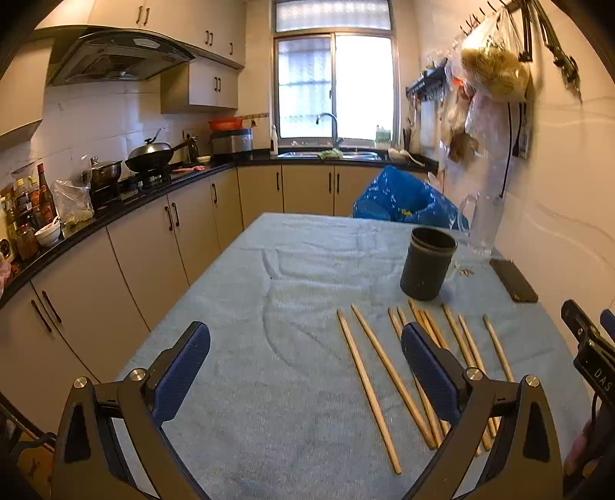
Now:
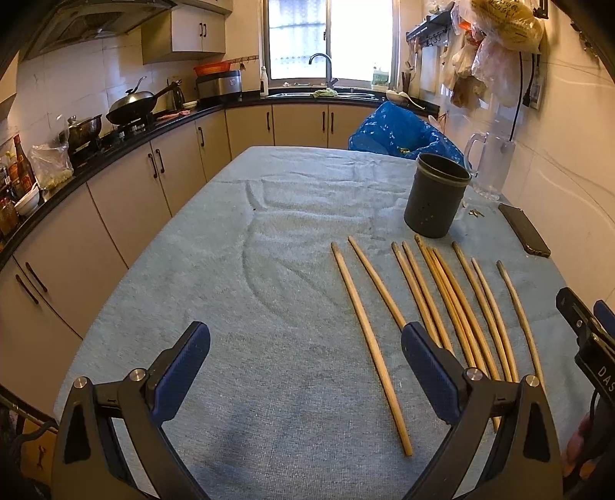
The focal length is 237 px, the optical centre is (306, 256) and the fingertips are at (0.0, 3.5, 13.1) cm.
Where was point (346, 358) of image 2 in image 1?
[348, 400]
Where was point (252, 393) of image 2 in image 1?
[273, 426]
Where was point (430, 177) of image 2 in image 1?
[421, 251]
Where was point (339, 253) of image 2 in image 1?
[343, 318]
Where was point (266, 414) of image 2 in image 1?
[284, 442]
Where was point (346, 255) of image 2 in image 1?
[349, 319]
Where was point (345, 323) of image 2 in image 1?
[347, 374]
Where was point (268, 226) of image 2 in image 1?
[284, 294]
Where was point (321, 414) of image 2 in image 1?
[327, 442]
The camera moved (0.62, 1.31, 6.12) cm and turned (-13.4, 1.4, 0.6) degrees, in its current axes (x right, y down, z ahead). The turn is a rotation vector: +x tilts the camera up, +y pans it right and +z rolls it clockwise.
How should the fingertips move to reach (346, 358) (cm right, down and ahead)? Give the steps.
Same point in image 1: (348, 400)
Lens distortion: too large to triangulate
Depth ~ 18.4 cm
Right of the camera ~ 3.4 cm
Down from the camera ~ 8.5 cm
From the fingertips = (right, down, depth) - fingertips = (3.4, 8.5, 18.4) - (0.0, 3.5, 13.1) = (3.4, 5.0, 5.3) cm
Between the fingers? no
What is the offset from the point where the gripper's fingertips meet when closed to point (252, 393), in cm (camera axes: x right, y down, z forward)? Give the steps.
Same point in image 1: (273, 426)
Lens distortion: too large to triangulate
Depth ~ 15.9 cm
Right of the camera ~ -4.2 cm
Down from the camera ~ 10.6 cm
From the fingertips = (right, down, depth) - fingertips = (-4.2, 10.6, 15.9) - (0.0, 3.5, 13.1) = (-4.2, 7.1, 2.8) cm
Between the fingers? no
